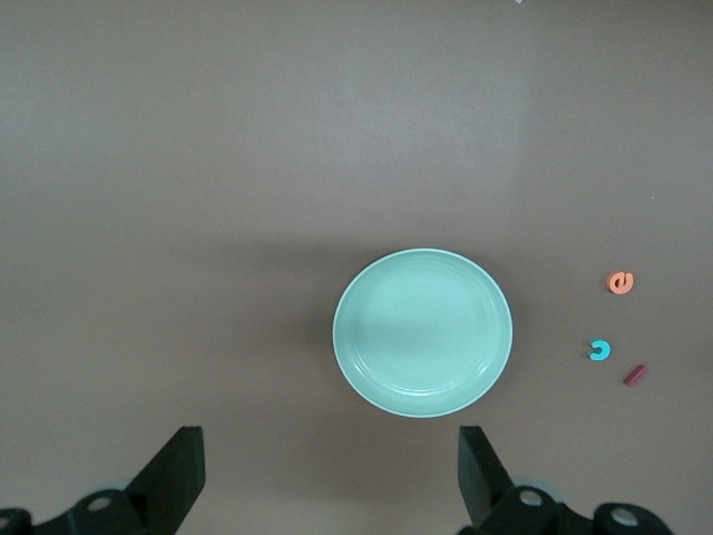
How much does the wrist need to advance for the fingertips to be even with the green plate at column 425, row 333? 33.1 centimeters
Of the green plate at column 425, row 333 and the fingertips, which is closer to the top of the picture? The green plate at column 425, row 333
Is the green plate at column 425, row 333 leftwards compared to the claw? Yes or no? No
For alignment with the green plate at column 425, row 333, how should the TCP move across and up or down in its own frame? Right: 8.5 centimeters, down: 3.8 centimeters
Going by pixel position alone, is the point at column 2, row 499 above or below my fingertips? Below
